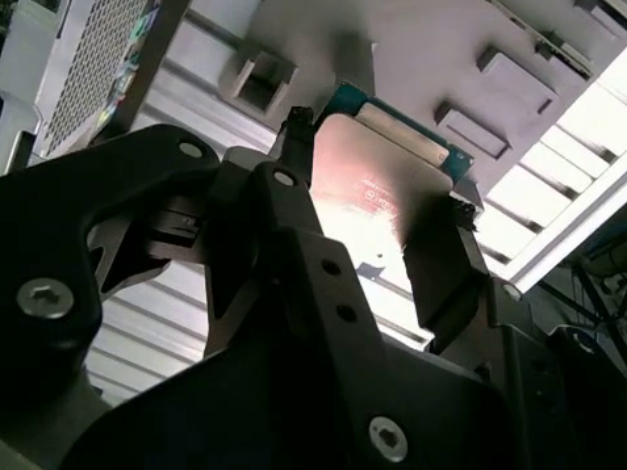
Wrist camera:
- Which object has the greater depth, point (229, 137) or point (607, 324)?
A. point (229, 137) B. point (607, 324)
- B
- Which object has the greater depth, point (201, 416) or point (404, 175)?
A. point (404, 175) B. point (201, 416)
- A
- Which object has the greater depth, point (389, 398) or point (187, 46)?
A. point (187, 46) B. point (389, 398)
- A
